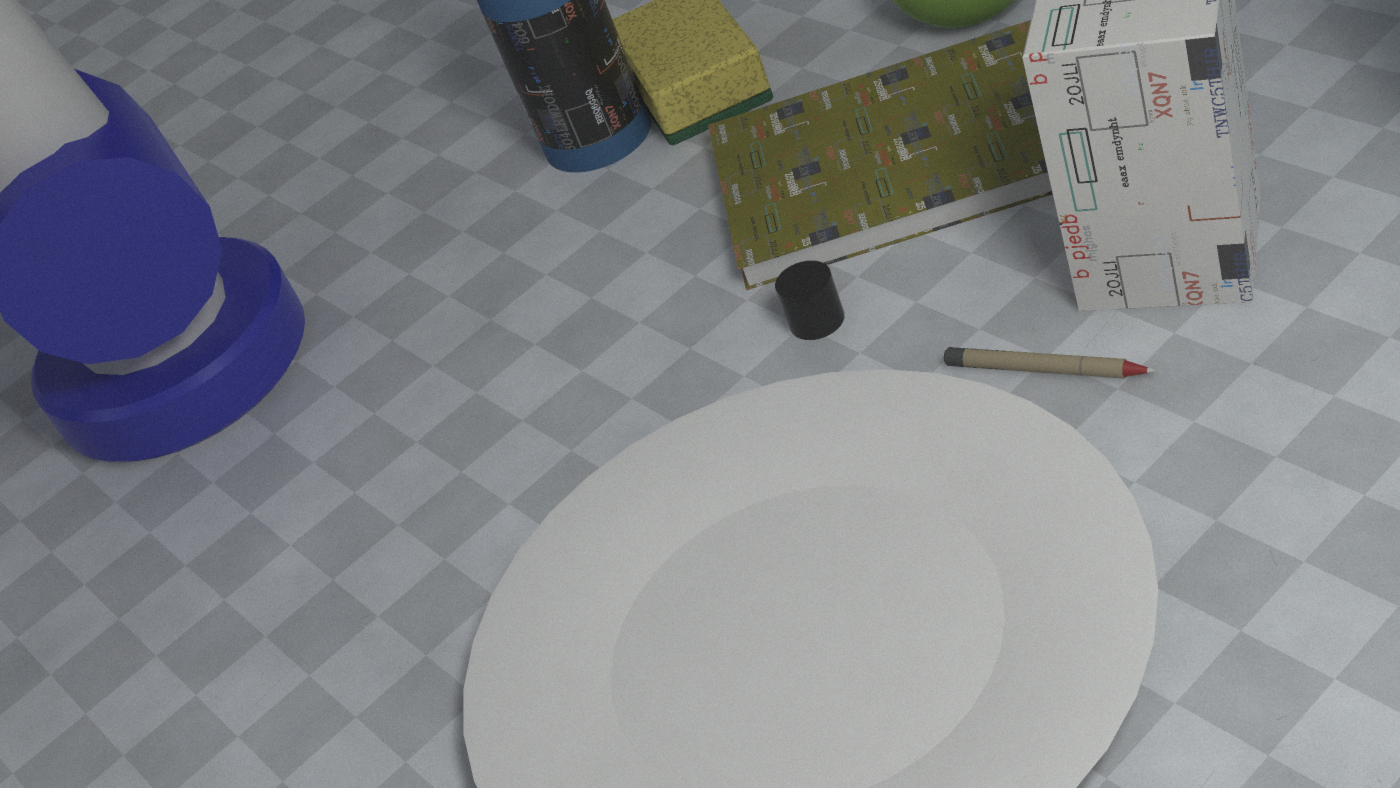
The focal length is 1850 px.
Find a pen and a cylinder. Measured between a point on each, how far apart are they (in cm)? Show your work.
Pen: pixel (1043, 363), depth ≈ 74.6 cm
Cylinder: pixel (810, 300), depth ≈ 79.5 cm
Difference across the image ≈ 9.5 cm
Depth difference = 79.5 - 74.6 = 4.9 cm
Straight-line distance = √(difference across the image² + depth difference²) = √(9.5² + 4.9²) = 10.7 cm
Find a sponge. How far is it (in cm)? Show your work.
Position in the image: (692, 64)
Edges: (638, 84), (746, 34)
Size in pixels = √((746 - 638)² + (84 - 34)²) = 119 px
Physical size ≈ 6.1 cm
Depth = focal length × physical size / size in pixels = 1850 × 6.1 / 119 = 94.8 cm
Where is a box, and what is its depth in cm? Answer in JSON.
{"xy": [1147, 148], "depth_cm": 70.4}
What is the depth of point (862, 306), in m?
0.816
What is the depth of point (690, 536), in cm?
73.9
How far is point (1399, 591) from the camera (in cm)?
62.4
